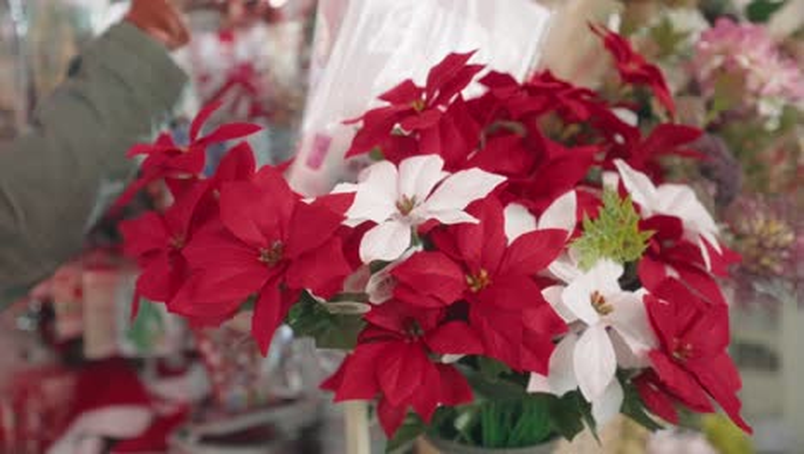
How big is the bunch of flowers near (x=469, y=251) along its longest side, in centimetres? Looks like 49.0 cm.
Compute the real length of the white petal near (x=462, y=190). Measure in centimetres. I'd guess 6.6 cm.
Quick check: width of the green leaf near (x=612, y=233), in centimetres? Just about 5.6 cm.
